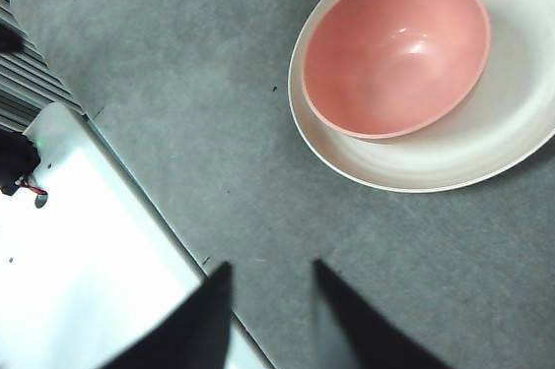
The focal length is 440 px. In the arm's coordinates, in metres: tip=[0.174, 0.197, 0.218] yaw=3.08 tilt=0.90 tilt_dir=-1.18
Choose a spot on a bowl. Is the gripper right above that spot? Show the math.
Bowl: at (396, 52)
Where the gripper would land: (416, 326)
Offset right in the picture ~ 0.013 m (measured in the arm's xy plane; from this camera angle, the point appears left of the landing spot)
Offset up in the picture ~ 0.195 m
Picture right, in the arm's axes = (cos(yaw), sin(yaw)) = (cos(3.08), sin(3.08)) = (-0.998, 0.062)
Picture up, in the arm's axes = (-sin(yaw), cos(yaw)) = (-0.062, -0.998)
Move = offset right * picture right + offset up * picture up = 0.013 * (-0.998, 0.062) + 0.195 * (-0.062, -0.998) = (-0.025, -0.194) m
New position = tip + move = (0.174, 0.197) + (-0.025, -0.194) = (0.149, 0.003) m
Distance to move = sqrt((-0.025)**2 + (-0.194)**2) = 0.196 m
Lined up (within 0.02 m)? 0.196 >= 0.02, so no
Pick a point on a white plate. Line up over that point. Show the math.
White plate: at (523, 96)
Where the gripper would land: (416, 326)
Offset right in the picture ~ 0.088 m
Offset up in the picture ~ 0.139 m
Picture right, in the arm's axes = (cos(yaw), sin(yaw)) = (cos(3.08), sin(3.08)) = (-0.998, 0.062)
Picture up, in the arm's axes = (-sin(yaw), cos(yaw)) = (-0.062, -0.998)
Move = offset right * picture right + offset up * picture up = 0.088 * (-0.998, 0.062) + 0.139 * (-0.062, -0.998) = (-0.096, -0.133) m
New position = tip + move = (0.174, 0.197) + (-0.096, -0.133) = (0.078, 0.064) m
Distance to move = sqrt((-0.096)**2 + (-0.133)**2) = 0.164 m
Already lined up (within 0.02 m)? 0.164 >= 0.02, so no
